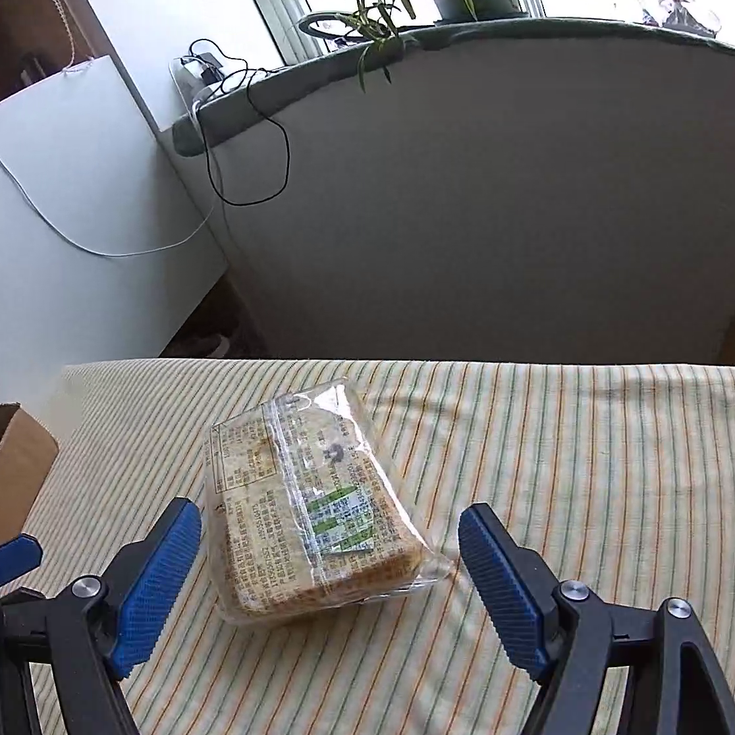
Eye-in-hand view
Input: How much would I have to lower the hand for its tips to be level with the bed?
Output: 7 cm.
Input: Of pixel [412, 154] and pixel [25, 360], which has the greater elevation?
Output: Pixel [25, 360].
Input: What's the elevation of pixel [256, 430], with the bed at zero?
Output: 4 cm.
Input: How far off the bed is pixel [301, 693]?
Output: 0 cm.
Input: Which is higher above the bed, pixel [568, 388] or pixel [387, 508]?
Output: Pixel [387, 508].
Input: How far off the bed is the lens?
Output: 18 cm.
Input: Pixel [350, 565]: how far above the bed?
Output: 3 cm.
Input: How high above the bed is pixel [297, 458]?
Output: 4 cm.
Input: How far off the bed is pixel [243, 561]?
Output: 4 cm.
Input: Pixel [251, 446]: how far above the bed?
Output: 4 cm.
